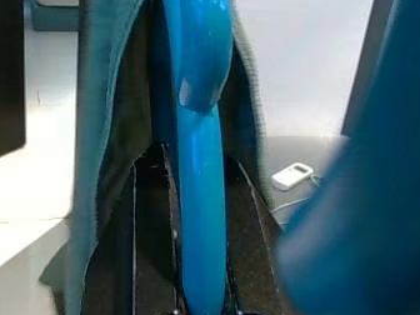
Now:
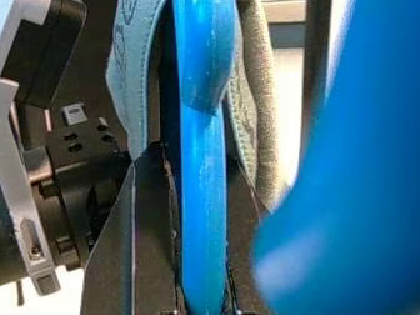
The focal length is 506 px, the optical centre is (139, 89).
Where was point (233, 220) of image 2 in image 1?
on the gripper
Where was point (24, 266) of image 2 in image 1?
out of view
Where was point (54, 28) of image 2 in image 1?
out of view
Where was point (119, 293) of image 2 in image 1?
on the gripper
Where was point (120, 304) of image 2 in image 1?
on the gripper
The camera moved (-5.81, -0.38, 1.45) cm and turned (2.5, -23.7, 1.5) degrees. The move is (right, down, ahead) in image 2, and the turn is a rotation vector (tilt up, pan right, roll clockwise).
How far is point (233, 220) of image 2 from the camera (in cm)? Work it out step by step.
In image 1: it moves with the camera, so can't triangulate
Estimated depth ≈ 7.8 cm
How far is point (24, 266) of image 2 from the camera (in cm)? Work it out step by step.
In image 1: out of view, so can't triangulate
Estimated depth ≈ 21.3 cm
